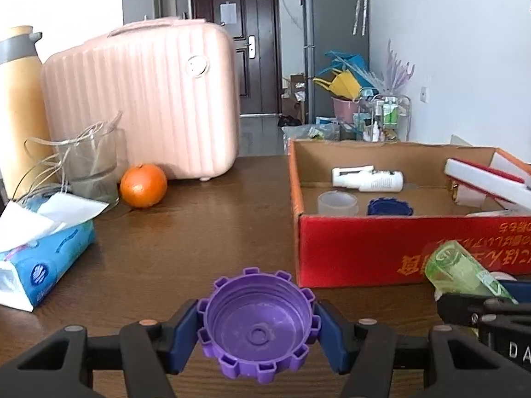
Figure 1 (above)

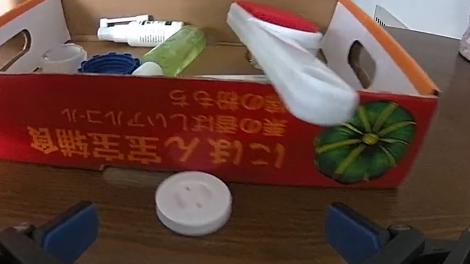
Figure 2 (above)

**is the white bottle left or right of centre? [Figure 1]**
right

